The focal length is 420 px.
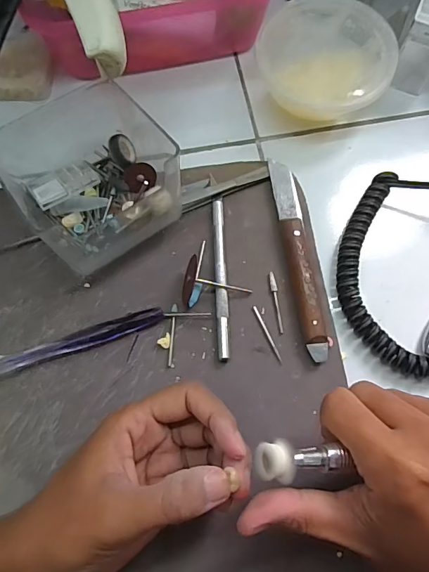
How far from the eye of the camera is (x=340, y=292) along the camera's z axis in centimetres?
29.0

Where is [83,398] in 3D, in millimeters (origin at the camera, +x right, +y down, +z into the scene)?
(-86, 74, 272)

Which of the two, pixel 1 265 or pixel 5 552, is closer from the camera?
pixel 5 552

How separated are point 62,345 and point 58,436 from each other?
0.057m

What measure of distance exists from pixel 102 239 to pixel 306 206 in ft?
0.493

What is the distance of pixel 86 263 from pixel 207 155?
0.427ft

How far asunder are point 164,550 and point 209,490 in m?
0.084

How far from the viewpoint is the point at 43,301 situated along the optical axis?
0.950 ft

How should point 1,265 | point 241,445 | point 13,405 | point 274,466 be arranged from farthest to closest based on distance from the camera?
point 1,265, point 13,405, point 241,445, point 274,466

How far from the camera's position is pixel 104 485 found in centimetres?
20.2

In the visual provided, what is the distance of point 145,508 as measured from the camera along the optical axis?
185mm

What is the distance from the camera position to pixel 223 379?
0.276 meters

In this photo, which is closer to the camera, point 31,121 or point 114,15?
point 114,15

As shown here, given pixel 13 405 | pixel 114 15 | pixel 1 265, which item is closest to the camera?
pixel 114 15

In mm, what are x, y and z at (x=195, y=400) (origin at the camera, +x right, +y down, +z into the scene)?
(-10, 60, 220)

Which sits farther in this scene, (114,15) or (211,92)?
(211,92)

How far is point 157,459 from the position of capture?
237 millimetres

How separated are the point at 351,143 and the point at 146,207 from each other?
176 millimetres

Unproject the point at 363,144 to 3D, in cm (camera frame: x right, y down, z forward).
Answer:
(12.1, -11.5, 33.7)

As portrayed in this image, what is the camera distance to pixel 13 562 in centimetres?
18.8

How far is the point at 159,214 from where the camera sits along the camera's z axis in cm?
28.9

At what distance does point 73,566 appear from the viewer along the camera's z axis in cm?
18.7

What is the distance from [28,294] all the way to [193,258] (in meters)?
0.118
